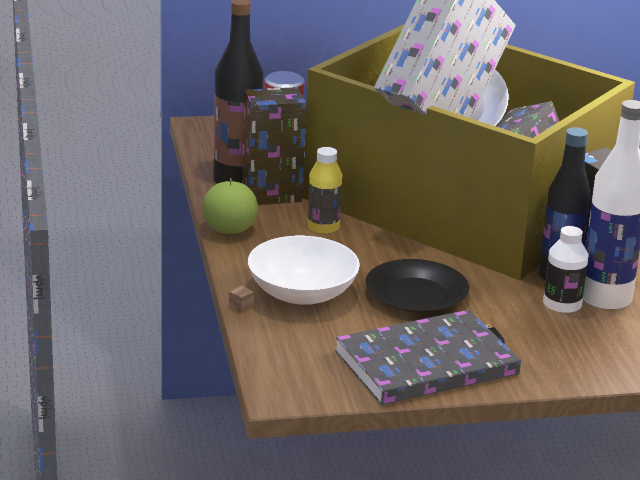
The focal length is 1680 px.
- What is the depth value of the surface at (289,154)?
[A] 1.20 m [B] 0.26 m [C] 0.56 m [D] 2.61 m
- [D]
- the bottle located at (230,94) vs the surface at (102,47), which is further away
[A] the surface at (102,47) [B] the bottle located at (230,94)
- [A]
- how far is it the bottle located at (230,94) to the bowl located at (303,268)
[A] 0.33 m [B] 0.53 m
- [A]
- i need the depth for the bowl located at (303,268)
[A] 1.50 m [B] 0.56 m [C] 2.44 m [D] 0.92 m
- [C]
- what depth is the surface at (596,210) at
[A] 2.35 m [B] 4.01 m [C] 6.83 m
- [A]
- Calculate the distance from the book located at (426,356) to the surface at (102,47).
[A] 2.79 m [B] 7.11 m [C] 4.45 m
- [A]
